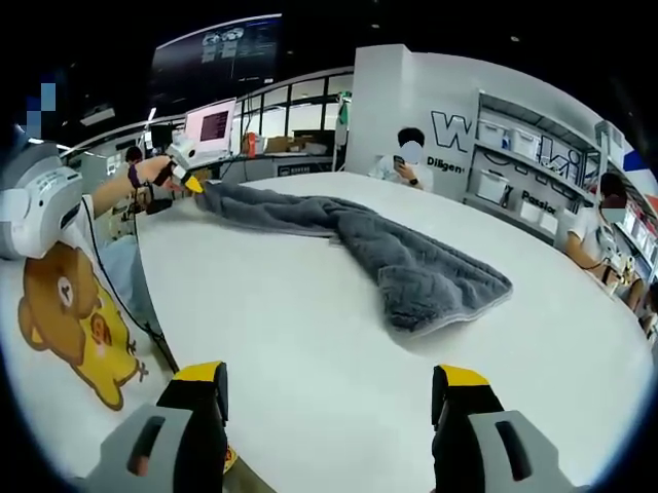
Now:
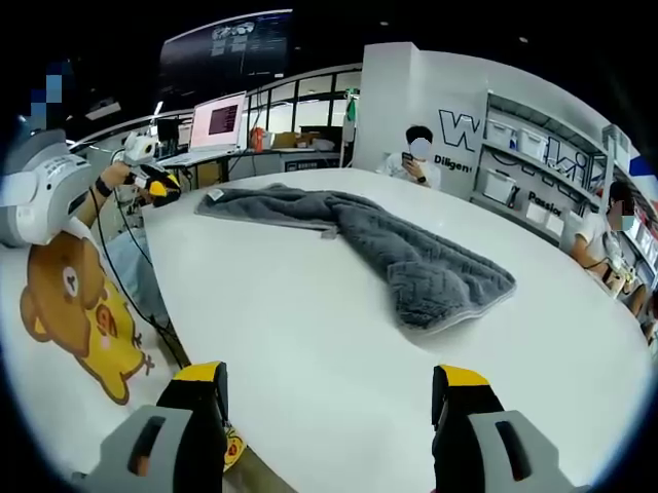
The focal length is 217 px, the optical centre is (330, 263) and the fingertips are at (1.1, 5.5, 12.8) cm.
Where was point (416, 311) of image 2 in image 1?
[404, 314]
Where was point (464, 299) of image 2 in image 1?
[454, 302]
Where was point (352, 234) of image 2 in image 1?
[348, 239]
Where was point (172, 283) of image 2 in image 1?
[163, 289]
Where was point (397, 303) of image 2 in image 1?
[385, 306]
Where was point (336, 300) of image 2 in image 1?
[328, 304]
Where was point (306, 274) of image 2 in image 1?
[299, 279]
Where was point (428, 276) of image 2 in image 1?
[417, 279]
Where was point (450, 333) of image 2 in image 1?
[437, 336]
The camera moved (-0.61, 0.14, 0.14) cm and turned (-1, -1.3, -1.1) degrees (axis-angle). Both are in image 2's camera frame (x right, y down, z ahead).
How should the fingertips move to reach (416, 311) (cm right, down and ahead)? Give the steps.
Same point in image 1: (404, 314)
Lens distortion: small
Without the rotation = (404, 314) rotated by (1, 1.3, 1.1) degrees = (408, 312)
Parallax in x = 408 - 416 = -8 px, too small to triangulate
Depth ≈ 20.6 cm
Right of the camera ≈ 8.7 cm
Down from the camera ≈ 5.0 cm
From the fingertips = (right, down, depth) - fingertips = (8.7, 5.0, 20.6) - (1.1, 5.5, 12.8) = (7.6, -0.5, 7.8) cm
Is that point where the fingertips would close? no
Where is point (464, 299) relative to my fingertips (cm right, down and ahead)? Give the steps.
Same point in image 1: (454, 302)
Lens distortion: too large to triangulate
Depth ≈ 20.5 cm
Right of the camera ≈ 14.7 cm
Down from the camera ≈ 4.0 cm
From the fingertips = (right, down, depth) - fingertips = (14.7, 4.0, 20.5) - (1.1, 5.5, 12.8) = (13.6, -1.5, 7.7) cm
Is that point where the fingertips would close? no
